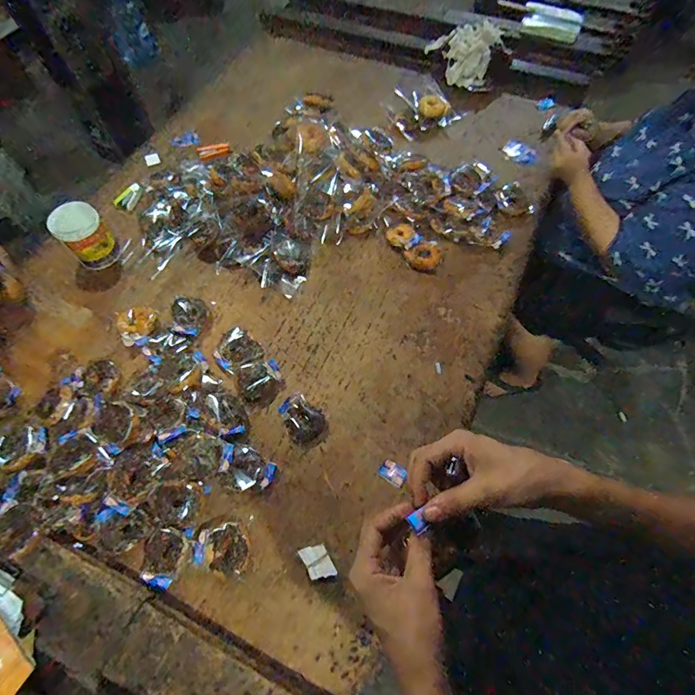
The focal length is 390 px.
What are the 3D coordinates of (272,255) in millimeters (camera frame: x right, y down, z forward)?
(-183, -225, 966)

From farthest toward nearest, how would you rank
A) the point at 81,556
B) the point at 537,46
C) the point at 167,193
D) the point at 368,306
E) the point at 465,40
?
the point at 537,46 > the point at 465,40 > the point at 167,193 > the point at 368,306 > the point at 81,556

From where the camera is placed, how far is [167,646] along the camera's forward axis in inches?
25.08

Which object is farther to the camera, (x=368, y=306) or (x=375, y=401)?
(x=368, y=306)

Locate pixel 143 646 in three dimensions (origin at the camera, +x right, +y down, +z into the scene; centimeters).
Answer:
(-32.9, 48.3, 63.4)

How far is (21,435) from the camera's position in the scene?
82.2 cm

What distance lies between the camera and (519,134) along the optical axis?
1.284 metres

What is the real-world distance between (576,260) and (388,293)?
0.576m

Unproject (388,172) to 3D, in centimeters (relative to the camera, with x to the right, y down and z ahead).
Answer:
(11.3, -48.0, 107.8)

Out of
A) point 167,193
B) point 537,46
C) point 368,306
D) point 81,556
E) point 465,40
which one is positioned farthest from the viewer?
point 537,46

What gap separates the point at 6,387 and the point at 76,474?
0.305m

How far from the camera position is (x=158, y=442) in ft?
2.543

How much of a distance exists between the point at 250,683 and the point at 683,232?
121.9 centimetres

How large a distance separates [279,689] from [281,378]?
53.7 centimetres

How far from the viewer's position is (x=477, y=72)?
1.257 m

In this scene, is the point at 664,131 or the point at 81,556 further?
the point at 664,131

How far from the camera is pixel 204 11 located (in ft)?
4.415

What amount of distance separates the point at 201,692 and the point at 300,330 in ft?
2.197

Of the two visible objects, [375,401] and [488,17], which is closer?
[375,401]

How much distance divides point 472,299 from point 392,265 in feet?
0.717

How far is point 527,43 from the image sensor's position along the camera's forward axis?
136.1 centimetres

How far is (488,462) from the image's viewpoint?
372 millimetres

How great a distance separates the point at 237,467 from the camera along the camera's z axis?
774 millimetres
